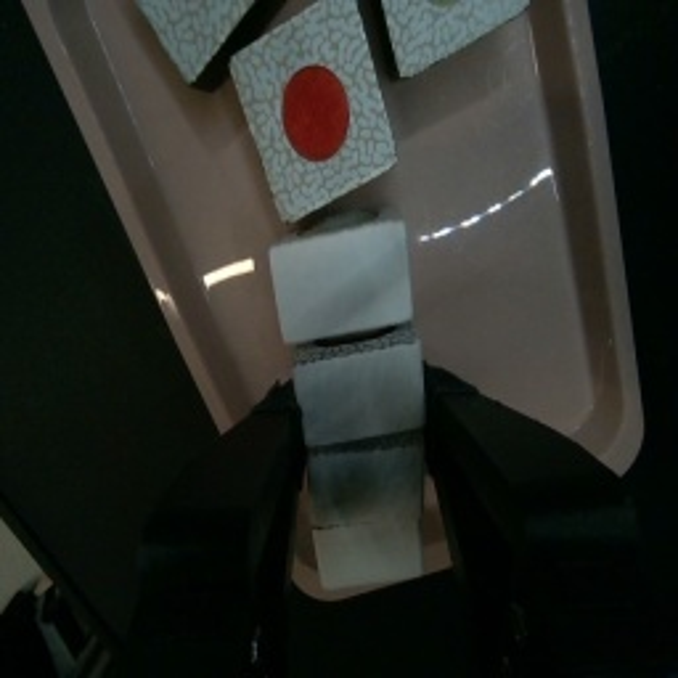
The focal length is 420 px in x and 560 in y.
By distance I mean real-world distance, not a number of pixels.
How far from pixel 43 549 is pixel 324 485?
156 millimetres

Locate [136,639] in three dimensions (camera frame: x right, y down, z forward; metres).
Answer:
(-0.033, 0.037, 0.066)

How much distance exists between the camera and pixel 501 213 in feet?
0.502

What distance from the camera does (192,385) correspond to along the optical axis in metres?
0.172

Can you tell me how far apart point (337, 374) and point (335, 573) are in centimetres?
4.8

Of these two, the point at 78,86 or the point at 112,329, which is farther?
the point at 112,329

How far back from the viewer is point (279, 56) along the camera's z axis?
119 mm

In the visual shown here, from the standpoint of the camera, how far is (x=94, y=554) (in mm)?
192

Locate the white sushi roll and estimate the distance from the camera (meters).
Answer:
(342,284), 0.113 meters

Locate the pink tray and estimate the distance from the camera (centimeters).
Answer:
(570, 319), 16.2 centimeters

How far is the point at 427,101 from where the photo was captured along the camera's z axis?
0.474ft

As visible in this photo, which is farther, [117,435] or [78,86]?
[117,435]

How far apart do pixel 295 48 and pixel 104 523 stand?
6.78 inches

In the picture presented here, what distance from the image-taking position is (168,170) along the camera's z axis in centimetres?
15.0

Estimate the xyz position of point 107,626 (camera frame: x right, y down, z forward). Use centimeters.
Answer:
(-11.5, 10.6, 20.2)

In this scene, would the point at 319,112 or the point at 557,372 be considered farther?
the point at 557,372

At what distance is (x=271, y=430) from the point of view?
100 mm

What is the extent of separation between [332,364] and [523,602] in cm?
6.1

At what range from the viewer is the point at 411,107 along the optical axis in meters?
0.145
